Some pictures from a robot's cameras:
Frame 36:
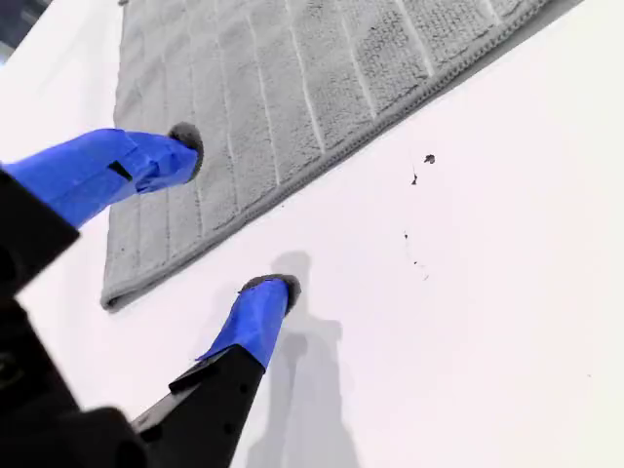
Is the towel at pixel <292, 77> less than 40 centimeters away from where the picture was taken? yes
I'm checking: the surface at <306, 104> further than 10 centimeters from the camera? yes
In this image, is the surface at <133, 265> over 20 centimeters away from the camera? yes
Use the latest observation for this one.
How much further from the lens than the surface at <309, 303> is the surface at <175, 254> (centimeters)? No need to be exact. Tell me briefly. Around 6 centimeters, I think.
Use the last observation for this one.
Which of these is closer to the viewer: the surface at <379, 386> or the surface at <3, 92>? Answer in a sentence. The closer one is the surface at <379, 386>.
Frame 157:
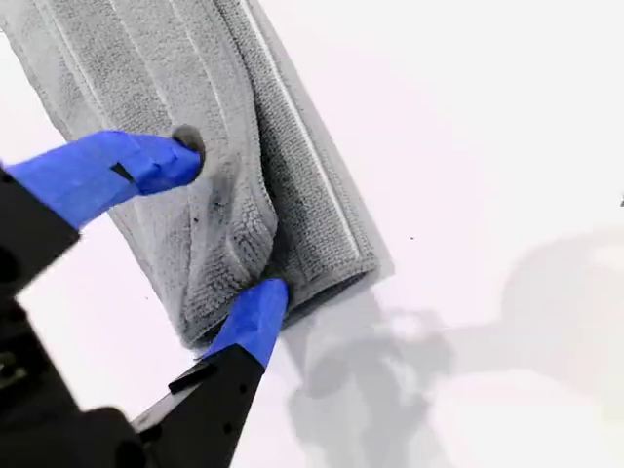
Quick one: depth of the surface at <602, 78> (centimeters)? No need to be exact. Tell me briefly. Somewhere near 13 centimeters.
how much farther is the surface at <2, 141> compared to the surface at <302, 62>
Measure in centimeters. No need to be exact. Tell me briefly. 11 centimeters.
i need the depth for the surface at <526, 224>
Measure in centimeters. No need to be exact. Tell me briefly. Looks like 15 centimeters.
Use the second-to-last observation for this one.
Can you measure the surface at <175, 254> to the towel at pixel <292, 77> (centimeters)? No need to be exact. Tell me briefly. Looks like 11 centimeters.
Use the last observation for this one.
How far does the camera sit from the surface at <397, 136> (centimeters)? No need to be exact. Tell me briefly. 17 centimeters or so.
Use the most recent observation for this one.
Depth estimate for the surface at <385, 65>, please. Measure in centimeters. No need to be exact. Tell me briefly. Roughly 16 centimeters from the viewpoint.
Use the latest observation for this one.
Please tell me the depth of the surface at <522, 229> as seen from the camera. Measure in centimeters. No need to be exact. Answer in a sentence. That's 15 centimeters.
